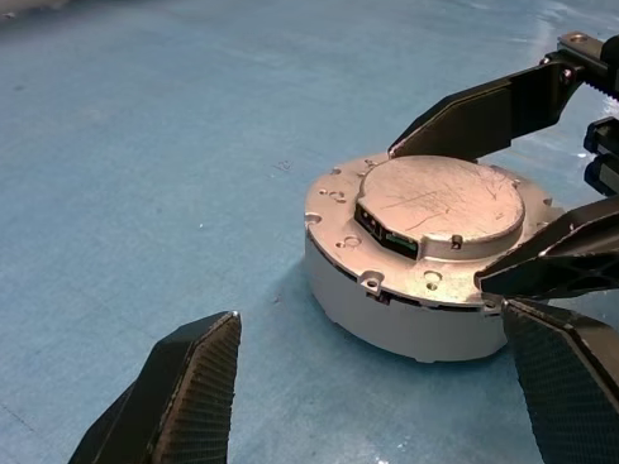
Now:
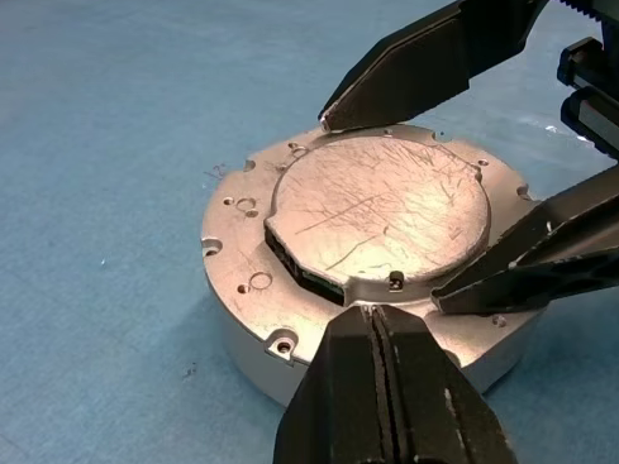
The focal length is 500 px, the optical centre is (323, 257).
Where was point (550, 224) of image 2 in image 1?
moved
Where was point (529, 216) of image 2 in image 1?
moved
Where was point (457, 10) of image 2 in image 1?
moved
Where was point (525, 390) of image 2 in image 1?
hidden
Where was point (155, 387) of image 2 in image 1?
[252, 308]
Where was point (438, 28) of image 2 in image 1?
moved
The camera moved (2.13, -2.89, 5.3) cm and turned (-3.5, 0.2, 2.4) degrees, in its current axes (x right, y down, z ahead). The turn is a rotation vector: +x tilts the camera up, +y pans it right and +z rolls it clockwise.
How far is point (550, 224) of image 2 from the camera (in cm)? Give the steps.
Match in image 1: it moved, so can't triangulate
Depth ~ 10.3 cm
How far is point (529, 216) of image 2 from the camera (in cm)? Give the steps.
Match in image 1: it moved, so can't triangulate
Depth ~ 11.0 cm
